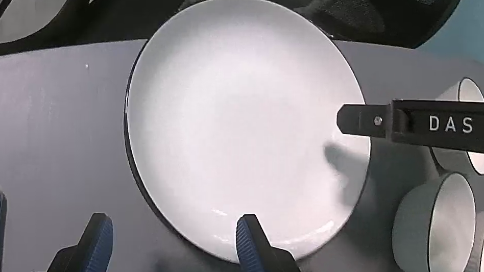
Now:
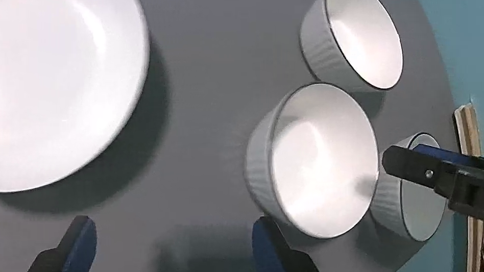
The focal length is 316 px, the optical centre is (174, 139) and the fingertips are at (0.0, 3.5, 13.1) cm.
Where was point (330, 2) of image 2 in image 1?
[461, 100]
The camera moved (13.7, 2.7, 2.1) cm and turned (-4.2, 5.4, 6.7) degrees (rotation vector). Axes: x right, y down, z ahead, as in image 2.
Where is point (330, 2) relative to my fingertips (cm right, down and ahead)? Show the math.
In image 1: (461, 100)
Lens distortion: too large to triangulate
Depth by eye ≈ 26.0 cm
Right of the camera ≈ 15.2 cm
Down from the camera ≈ -13.3 cm
From the fingertips = (right, down, depth) - fingertips = (15.2, -13.3, 26.0) - (0.0, 3.5, 13.1) = (15.2, -16.8, 12.9) cm
Would the fingertips close on that exact spot? no
